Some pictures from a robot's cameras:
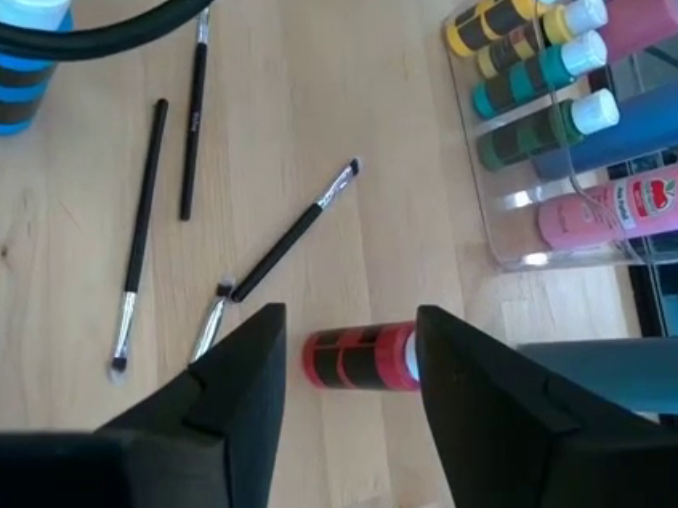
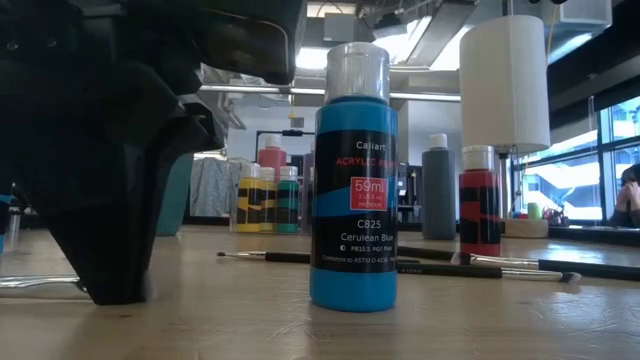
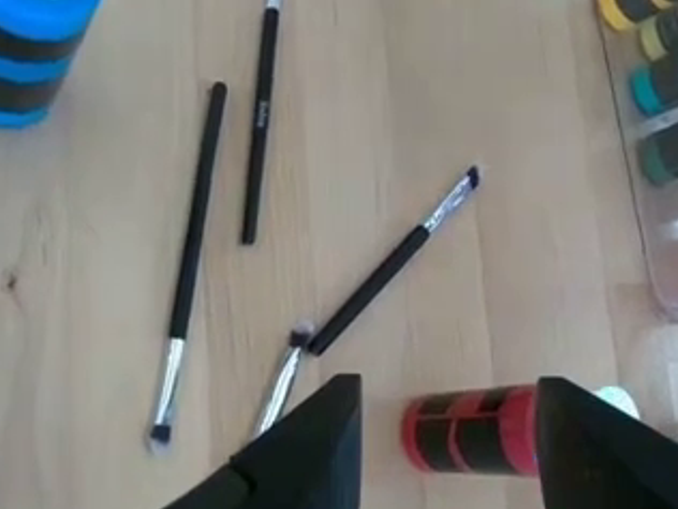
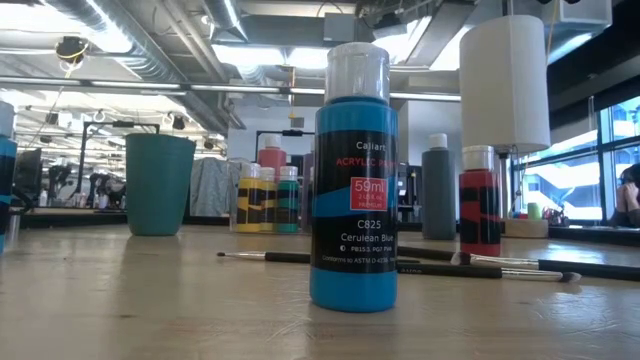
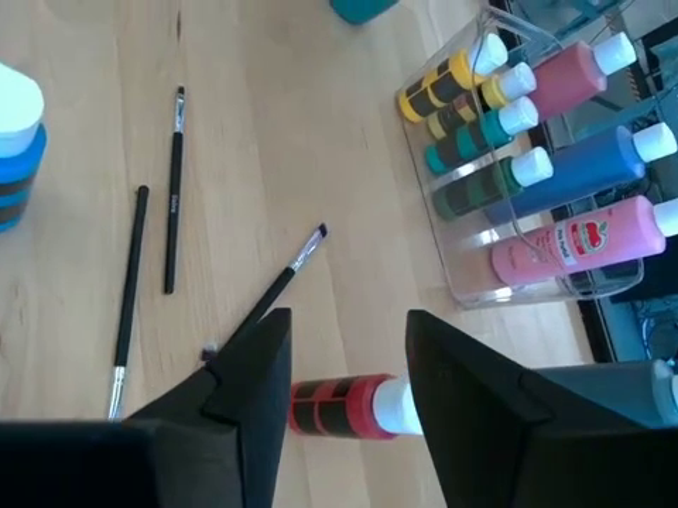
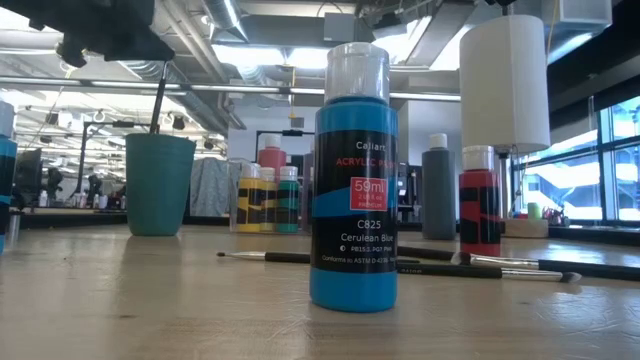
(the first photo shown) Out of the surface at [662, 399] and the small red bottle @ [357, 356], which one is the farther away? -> the surface at [662, 399]
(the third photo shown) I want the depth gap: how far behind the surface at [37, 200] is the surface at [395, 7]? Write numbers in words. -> one hundred six millimetres
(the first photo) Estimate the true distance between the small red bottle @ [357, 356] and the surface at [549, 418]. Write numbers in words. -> two hundred one millimetres
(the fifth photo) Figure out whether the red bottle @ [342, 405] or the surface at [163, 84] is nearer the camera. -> the red bottle @ [342, 405]
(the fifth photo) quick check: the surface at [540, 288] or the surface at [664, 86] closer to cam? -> the surface at [540, 288]
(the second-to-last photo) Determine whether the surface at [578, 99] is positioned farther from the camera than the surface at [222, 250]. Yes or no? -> yes
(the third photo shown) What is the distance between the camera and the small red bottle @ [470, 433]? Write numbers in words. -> two hundred fifty-seven millimetres
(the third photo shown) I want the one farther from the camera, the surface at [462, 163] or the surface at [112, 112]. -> the surface at [462, 163]
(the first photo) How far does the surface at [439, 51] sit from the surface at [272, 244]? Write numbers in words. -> two hundred forty-eight millimetres
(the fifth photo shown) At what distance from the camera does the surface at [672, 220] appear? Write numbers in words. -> three hundred seventy-three millimetres
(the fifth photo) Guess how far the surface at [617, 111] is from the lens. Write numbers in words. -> two thousand nine hundred sixty-eight millimetres
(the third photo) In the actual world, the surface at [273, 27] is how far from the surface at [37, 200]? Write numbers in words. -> one hundred twenty-three millimetres
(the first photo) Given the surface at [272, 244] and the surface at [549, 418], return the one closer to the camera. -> the surface at [549, 418]
